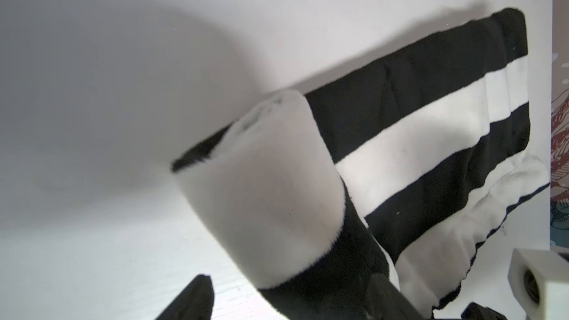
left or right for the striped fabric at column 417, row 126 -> right
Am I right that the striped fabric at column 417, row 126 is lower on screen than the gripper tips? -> no
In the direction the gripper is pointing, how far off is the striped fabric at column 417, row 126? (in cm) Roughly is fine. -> 15
